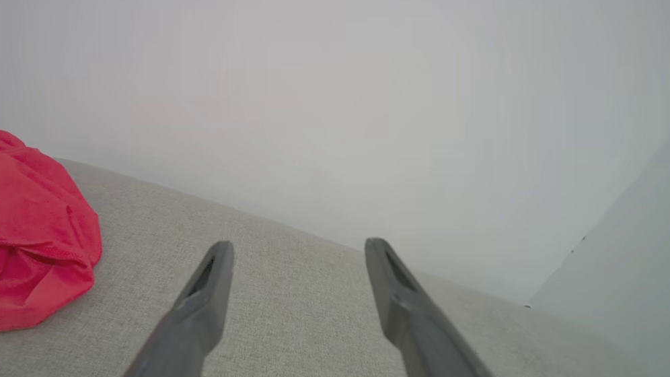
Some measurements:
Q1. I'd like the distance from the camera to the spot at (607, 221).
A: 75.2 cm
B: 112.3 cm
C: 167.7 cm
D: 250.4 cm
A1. A

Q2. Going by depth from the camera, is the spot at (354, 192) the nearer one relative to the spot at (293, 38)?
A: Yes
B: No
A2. B

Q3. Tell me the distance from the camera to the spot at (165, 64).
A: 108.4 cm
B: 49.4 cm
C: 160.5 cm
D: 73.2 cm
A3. B

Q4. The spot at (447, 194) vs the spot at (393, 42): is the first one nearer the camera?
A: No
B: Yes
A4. A

